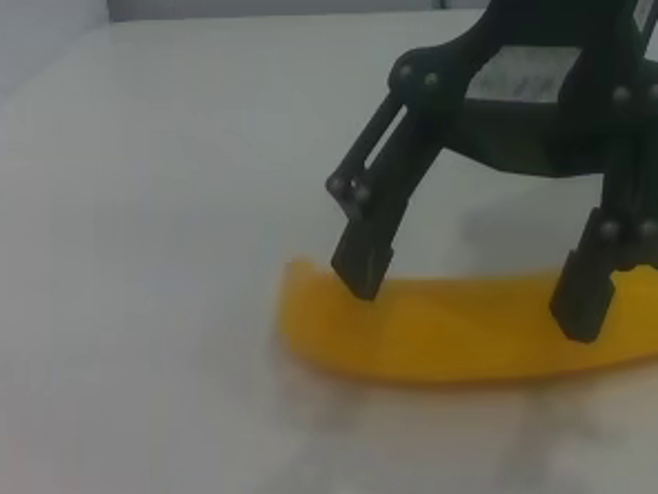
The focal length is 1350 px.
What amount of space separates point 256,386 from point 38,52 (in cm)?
40.8

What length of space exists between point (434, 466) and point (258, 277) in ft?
0.52

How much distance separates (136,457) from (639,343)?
18.1cm

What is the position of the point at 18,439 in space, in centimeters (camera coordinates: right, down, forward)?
(-11.3, 7.0, 49.8)

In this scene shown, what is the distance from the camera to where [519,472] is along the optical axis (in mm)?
444

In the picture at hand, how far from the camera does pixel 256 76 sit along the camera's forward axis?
0.82 meters

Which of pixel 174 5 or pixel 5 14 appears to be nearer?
pixel 5 14

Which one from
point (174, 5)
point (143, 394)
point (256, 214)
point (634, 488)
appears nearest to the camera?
point (634, 488)

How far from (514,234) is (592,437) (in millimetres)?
150

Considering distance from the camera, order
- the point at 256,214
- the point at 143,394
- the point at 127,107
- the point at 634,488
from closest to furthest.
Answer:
the point at 634,488 < the point at 143,394 < the point at 256,214 < the point at 127,107

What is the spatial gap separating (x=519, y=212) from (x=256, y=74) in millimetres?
266

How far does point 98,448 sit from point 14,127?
1.166 feet

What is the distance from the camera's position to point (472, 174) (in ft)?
2.12

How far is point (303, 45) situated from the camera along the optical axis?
859mm

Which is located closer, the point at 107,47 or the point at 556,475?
the point at 556,475

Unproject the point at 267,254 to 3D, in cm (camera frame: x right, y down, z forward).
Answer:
(-2.7, 0.4, 60.4)

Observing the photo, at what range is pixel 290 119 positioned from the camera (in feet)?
2.45

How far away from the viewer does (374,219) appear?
42.4cm

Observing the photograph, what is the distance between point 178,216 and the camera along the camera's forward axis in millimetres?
653

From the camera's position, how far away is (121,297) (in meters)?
0.59

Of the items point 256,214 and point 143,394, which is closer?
point 143,394

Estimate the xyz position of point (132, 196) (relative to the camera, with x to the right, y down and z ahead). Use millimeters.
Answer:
(-100, -25, 682)

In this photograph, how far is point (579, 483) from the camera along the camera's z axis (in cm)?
43.6
